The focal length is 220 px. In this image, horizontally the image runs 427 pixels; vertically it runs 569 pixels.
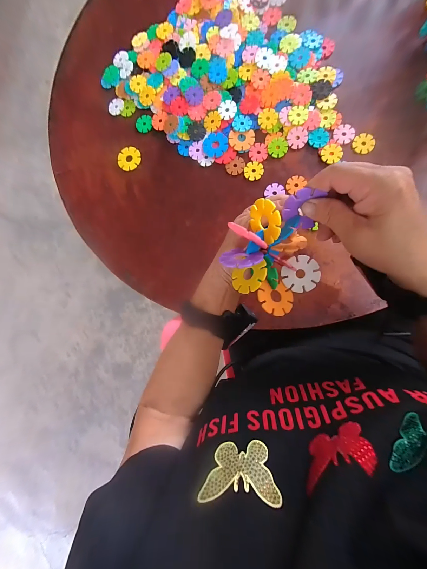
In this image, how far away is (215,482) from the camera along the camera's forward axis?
161 millimetres

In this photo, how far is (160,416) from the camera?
0.246m

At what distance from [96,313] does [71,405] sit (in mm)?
399

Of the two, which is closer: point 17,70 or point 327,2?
point 327,2

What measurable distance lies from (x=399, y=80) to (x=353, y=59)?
0.080 meters

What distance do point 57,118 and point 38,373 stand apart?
1.083 m

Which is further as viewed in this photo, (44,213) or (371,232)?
(44,213)

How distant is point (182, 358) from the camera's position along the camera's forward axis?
10.89 inches

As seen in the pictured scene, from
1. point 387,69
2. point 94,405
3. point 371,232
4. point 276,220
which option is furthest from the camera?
point 94,405

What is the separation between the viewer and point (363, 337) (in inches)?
13.08

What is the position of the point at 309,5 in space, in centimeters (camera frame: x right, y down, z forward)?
(16.3, -47.3, 37.2)

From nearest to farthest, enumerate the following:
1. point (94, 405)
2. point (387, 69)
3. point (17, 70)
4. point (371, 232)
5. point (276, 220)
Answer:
point (371, 232), point (276, 220), point (387, 69), point (94, 405), point (17, 70)

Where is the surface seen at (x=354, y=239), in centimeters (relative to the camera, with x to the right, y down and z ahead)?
(11.4, -3.7, 17.7)

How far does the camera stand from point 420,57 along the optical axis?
34.3 cm

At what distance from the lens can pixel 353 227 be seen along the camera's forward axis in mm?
176

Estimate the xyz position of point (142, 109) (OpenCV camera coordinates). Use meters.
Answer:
(-0.131, -0.319, 0.401)

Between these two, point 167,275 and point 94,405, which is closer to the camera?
point 167,275

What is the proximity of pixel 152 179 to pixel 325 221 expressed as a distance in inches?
12.40

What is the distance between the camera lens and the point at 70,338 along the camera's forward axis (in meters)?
0.980

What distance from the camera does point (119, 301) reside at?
947 millimetres

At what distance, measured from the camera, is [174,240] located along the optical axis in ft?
1.250

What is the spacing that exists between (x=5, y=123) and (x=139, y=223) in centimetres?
134.3

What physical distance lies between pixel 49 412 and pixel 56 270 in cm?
61.5
